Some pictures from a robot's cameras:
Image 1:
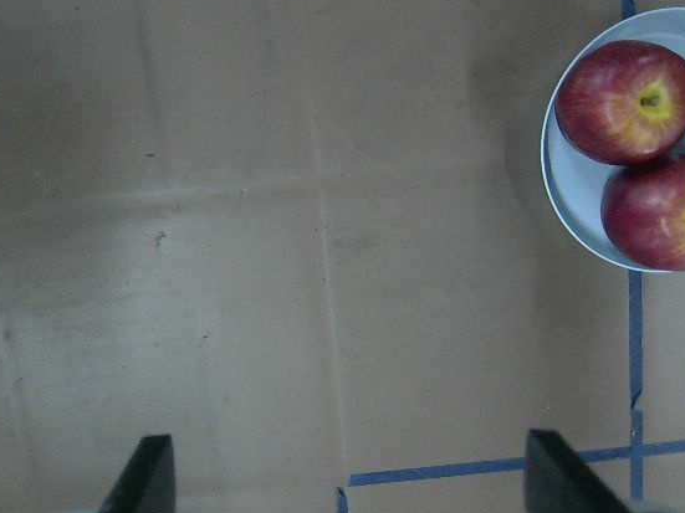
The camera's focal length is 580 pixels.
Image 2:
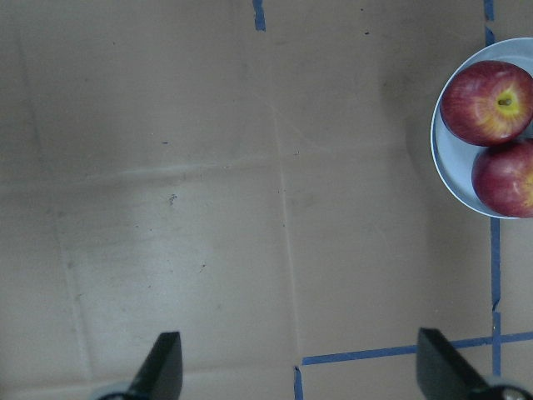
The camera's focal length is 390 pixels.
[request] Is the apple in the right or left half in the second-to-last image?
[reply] right
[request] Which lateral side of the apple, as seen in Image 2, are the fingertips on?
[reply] left
